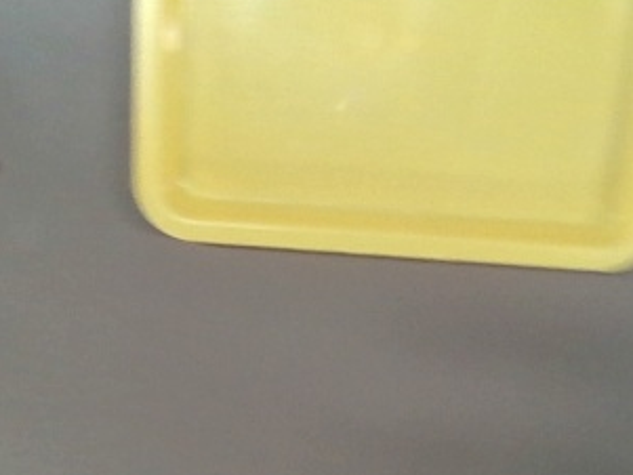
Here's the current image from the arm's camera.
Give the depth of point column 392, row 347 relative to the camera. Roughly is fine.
22 inches
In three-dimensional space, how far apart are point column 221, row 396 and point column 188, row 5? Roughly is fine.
10 inches
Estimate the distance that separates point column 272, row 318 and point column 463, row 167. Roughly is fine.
6 inches
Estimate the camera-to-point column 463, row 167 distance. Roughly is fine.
21 inches
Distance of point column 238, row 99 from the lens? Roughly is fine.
21 inches
